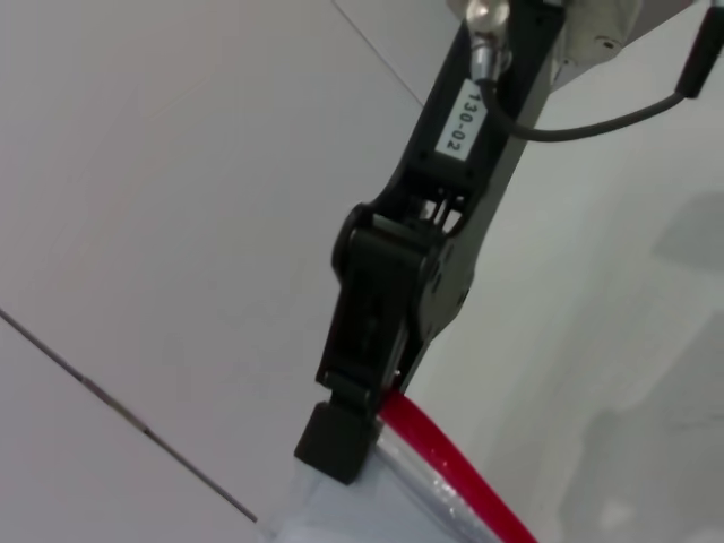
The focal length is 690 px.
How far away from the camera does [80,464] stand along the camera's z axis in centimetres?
37.8

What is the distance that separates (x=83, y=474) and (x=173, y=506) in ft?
0.179

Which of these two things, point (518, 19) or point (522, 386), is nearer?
point (518, 19)

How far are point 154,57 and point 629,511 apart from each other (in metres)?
0.400

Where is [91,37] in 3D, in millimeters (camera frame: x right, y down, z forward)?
(-171, -154, 451)

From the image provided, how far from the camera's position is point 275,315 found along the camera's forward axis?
1.557 feet

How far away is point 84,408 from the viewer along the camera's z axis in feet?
1.267

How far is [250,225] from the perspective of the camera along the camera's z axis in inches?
19.03

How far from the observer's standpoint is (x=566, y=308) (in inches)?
14.65

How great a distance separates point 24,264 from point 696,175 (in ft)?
1.187

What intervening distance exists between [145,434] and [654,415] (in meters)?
0.273

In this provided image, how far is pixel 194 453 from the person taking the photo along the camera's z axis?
16.29 inches

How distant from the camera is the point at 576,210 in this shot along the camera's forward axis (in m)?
0.431

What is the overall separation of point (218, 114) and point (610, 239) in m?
0.279

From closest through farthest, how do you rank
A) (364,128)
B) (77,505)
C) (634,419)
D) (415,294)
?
(415,294)
(634,419)
(77,505)
(364,128)

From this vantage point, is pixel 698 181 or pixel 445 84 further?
pixel 698 181

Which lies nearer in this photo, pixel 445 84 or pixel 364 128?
pixel 445 84

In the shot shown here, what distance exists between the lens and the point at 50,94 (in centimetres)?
42.4

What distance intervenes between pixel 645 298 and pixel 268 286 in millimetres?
248

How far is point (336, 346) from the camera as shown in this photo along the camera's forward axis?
180mm

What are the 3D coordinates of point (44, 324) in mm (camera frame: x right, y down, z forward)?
(-172, 28, 385)

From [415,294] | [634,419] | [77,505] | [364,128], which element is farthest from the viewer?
[364,128]

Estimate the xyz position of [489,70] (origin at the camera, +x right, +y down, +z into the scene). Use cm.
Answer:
(3.3, -5.0, 17.0)
